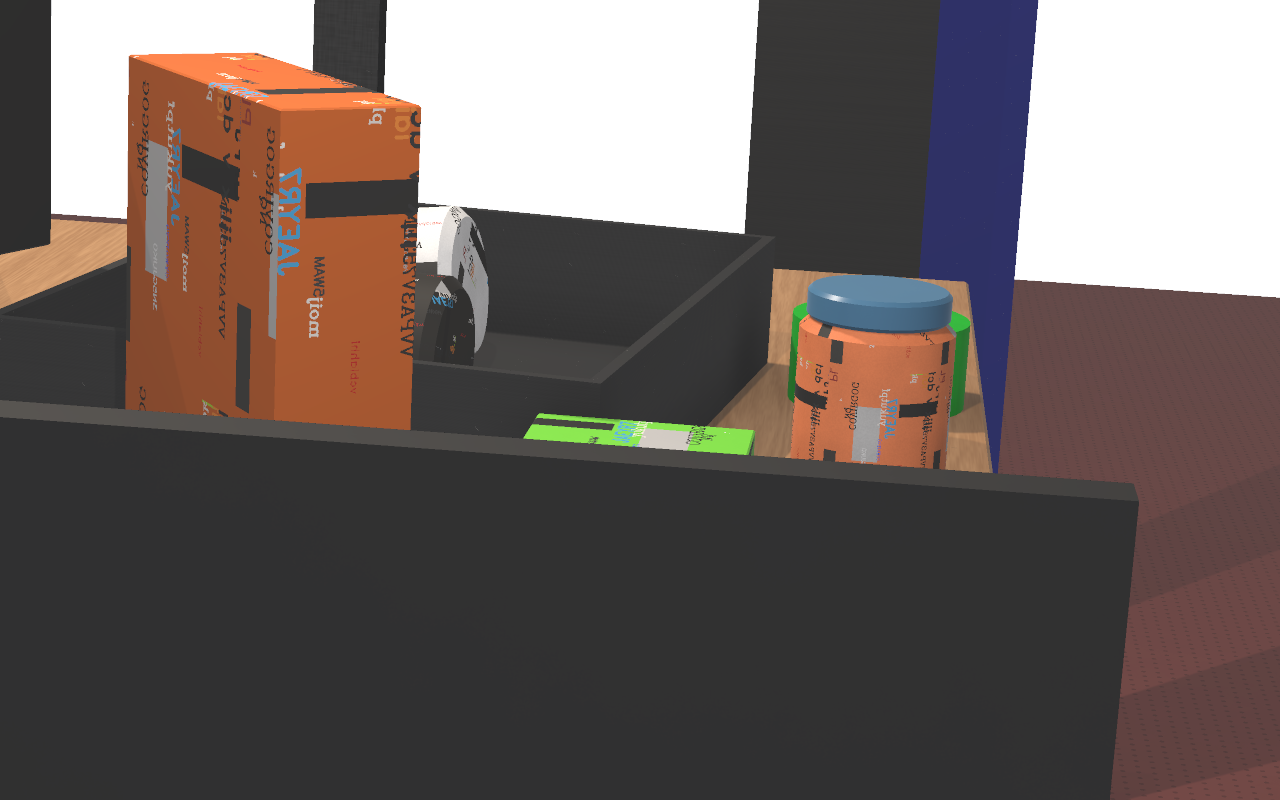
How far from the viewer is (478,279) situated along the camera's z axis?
1.531 meters

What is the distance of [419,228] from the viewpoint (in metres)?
1.488

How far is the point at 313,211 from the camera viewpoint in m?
1.094

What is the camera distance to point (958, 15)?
3.255m

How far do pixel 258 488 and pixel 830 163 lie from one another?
6.079 feet

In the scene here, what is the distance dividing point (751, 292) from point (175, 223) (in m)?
0.462

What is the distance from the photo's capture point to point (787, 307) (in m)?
1.794

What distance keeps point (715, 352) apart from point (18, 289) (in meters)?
0.490

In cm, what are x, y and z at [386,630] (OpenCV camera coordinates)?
(-7.6, 7.0, 84.2)

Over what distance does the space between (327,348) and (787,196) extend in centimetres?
157.9

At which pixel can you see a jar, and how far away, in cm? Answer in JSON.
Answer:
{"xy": [874, 372], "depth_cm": 132.7}

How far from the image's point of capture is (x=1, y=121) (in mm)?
1412

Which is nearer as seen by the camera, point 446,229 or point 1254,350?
point 446,229

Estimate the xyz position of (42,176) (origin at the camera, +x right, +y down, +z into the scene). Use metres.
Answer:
(-0.310, -0.116, 1.447)

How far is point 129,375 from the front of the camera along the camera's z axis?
1.245 metres

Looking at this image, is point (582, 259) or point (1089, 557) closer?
point (1089, 557)

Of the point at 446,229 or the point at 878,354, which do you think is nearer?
the point at 878,354

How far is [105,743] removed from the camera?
859 millimetres
